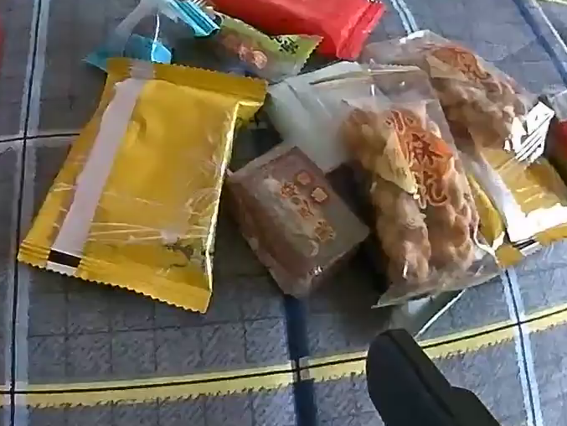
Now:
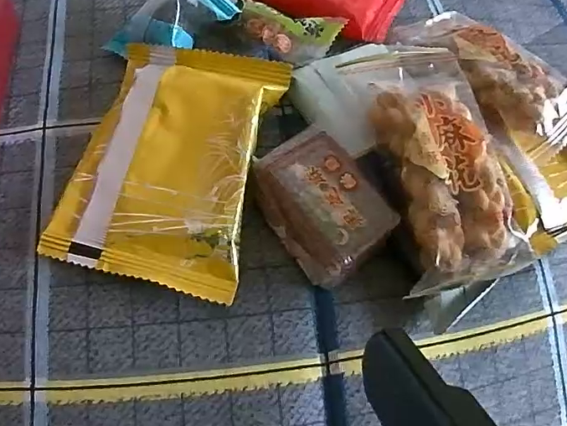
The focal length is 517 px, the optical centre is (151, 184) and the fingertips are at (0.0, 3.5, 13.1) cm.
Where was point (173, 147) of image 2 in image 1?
[150, 159]
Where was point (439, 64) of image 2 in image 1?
[411, 82]
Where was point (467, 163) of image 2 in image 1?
[435, 178]
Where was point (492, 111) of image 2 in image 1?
[462, 128]
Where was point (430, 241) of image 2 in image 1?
[398, 253]
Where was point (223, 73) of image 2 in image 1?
[200, 88]
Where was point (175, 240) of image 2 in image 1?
[151, 249]
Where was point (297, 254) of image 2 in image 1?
[269, 264]
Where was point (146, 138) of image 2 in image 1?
[125, 151]
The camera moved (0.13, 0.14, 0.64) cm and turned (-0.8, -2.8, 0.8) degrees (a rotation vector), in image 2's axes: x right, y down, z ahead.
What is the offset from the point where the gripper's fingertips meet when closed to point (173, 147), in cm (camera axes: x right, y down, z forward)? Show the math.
Same point in image 1: (150, 159)
Lens distortion: small
With the camera's turn undone = (150, 159) rotated by (0.8, 2.8, -0.8) degrees = (175, 152)
Disparity in y = 152 - 147 = 5 px, too small to triangulate
Estimated depth ≈ 19.1 cm
Right of the camera = (x - centre x) · depth / focal length = (173 - 151) · 19.1 / 517 = 0.8 cm
Down from the camera = (y - centre y) · depth / focal length = (147 - 184) · 19.1 / 517 = -1.4 cm
From the fingertips = (right, down, depth) - fingertips = (0.8, -1.4, 19.1) - (0.0, 3.5, 13.1) = (0.8, -4.9, 6.0) cm
Would the fingertips close on that exact spot? no
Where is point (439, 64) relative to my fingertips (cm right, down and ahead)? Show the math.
Same point in image 1: (411, 82)
Lens distortion: too large to triangulate
Estimated depth ≈ 18.4 cm
Right of the camera ≈ 11.8 cm
Down from the camera ≈ -4.9 cm
From the fingertips = (right, down, depth) - fingertips = (11.8, -4.9, 18.4) - (0.0, 3.5, 13.1) = (11.8, -8.4, 5.3) cm
Would the fingertips close on that exact spot? no
